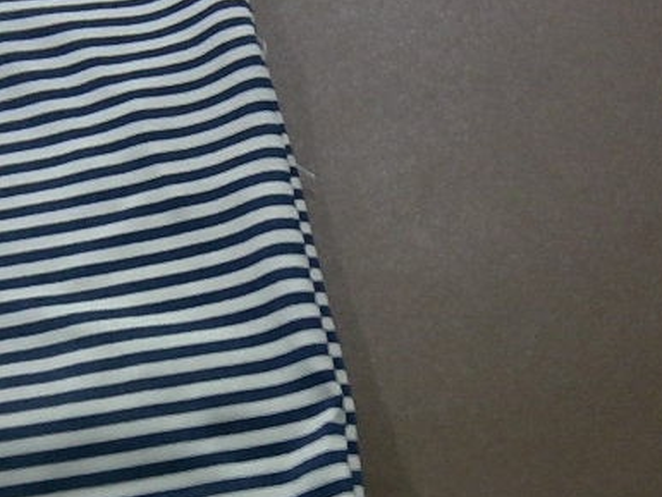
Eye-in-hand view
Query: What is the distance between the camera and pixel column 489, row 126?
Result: 0.203 m
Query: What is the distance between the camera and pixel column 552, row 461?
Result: 0.170 m
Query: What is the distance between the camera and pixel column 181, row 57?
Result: 0.211 m
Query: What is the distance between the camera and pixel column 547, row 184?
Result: 0.196 m
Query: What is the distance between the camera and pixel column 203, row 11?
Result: 0.214 m
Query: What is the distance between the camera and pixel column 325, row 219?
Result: 0.195 m
